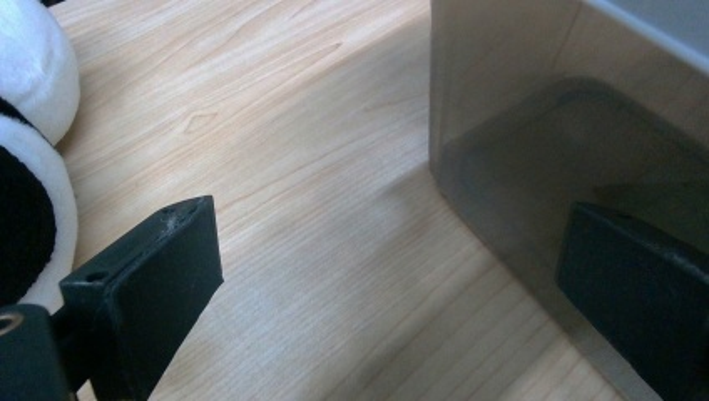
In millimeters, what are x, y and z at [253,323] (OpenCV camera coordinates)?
(-42, 51, 150)

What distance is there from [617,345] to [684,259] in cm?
2.4

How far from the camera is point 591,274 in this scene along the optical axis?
0.080m

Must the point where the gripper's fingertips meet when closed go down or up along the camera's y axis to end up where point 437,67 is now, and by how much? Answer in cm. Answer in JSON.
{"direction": "up", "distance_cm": 4.9}

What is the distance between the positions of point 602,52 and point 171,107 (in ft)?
0.717

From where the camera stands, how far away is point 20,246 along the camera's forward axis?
118mm

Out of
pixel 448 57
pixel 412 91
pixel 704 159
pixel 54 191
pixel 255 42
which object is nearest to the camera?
pixel 704 159

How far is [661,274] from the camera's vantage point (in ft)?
0.213

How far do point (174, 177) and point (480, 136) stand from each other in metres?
0.155

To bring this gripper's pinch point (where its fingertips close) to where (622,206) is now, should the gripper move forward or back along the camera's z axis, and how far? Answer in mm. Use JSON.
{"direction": "back", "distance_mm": 34}

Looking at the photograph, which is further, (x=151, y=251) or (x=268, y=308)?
(x=268, y=308)

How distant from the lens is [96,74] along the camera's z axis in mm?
238

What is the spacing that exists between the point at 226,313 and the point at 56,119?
130 millimetres

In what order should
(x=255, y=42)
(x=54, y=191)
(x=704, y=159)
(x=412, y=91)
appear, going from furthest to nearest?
1. (x=255, y=42)
2. (x=412, y=91)
3. (x=54, y=191)
4. (x=704, y=159)

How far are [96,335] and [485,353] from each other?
0.128 m

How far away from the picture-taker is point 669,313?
0.211ft

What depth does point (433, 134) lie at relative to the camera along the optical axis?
151 millimetres

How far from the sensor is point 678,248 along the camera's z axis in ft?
0.216

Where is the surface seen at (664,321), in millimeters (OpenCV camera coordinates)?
(56, 22, 65)

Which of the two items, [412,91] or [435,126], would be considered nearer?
[435,126]

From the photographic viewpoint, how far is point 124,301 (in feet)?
0.197

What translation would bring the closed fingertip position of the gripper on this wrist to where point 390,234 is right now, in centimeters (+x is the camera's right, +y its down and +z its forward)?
(0.7, 0.8, 5.3)

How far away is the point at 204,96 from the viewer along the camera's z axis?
220 mm

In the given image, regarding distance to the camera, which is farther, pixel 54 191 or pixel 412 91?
pixel 412 91

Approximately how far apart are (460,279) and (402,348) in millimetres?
38

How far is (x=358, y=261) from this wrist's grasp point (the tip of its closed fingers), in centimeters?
5.2

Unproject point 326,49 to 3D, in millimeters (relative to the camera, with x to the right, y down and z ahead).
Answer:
(-18, -98, 234)
